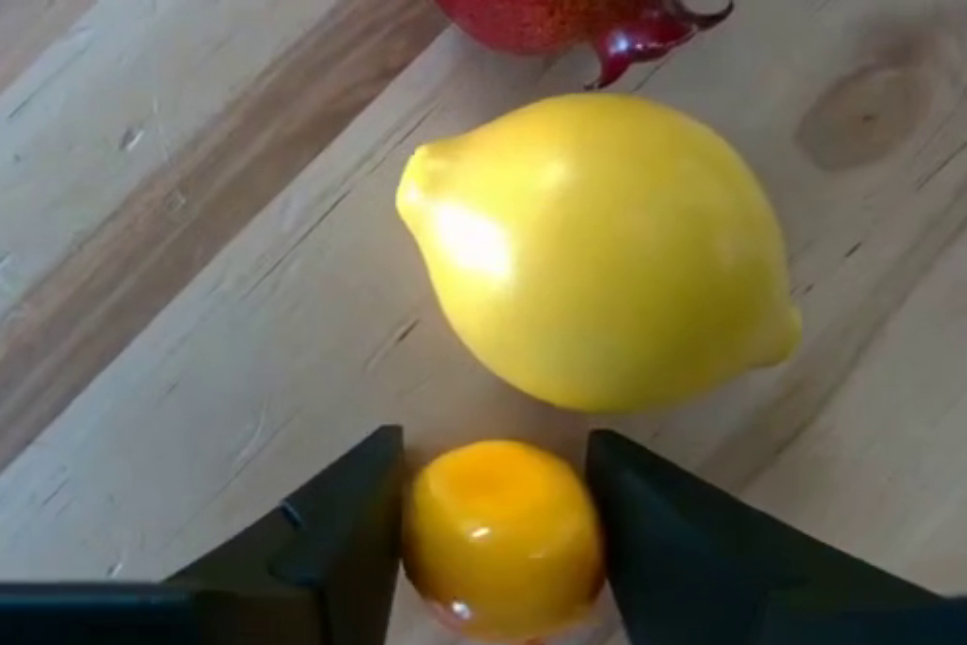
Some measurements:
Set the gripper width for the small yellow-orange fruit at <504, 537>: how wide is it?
2.8 cm
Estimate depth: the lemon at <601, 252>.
7.7 cm
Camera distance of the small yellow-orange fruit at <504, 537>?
8.5 cm
